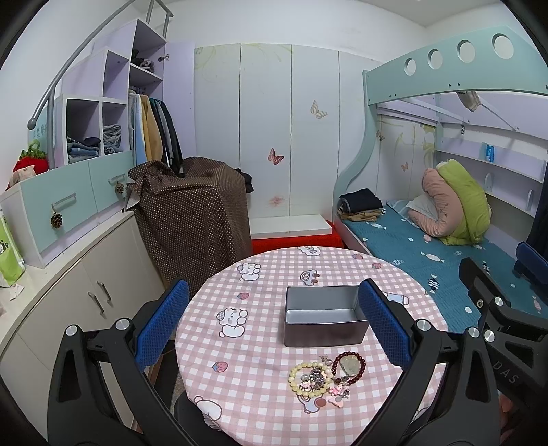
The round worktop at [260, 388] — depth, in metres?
Relative to the camera, the round worktop at [260, 388] sits at a depth of 0.246 m.
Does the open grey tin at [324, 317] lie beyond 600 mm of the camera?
No
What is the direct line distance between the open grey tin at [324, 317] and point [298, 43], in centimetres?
A straight line from the open grey tin at [324, 317] to point [298, 43] would be 183.2 cm long.
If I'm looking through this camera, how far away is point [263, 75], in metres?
In this image, the depth of point [263, 75] is roughly 1.337 m.
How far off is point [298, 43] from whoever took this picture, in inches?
Measured from the camera, point [298, 43] is 48.9 in away.
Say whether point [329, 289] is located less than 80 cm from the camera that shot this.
Yes
